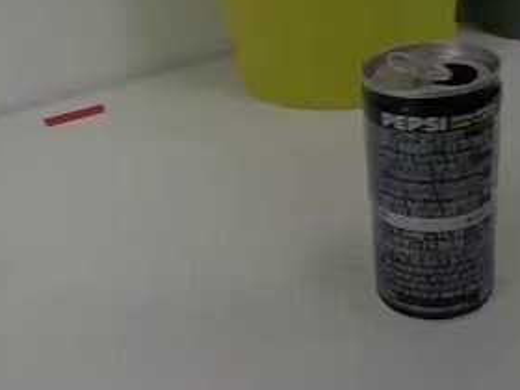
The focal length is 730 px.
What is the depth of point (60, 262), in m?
0.376
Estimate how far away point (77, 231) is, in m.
0.402
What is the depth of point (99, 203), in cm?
42.8
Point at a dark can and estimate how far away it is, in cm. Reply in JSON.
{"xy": [431, 134], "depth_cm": 26.0}
